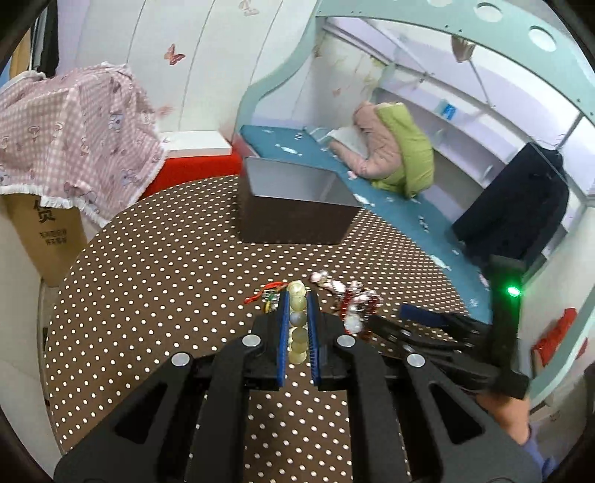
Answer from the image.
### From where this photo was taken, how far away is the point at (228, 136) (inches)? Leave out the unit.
55.1

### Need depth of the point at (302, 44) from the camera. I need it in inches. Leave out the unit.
42.8

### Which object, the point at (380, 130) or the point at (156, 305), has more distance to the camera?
point at (380, 130)

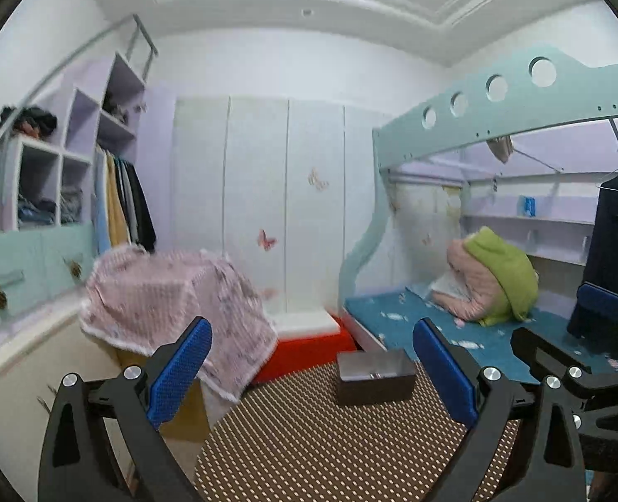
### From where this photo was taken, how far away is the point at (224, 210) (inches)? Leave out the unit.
60.0

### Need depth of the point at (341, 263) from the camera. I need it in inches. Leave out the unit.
68.7

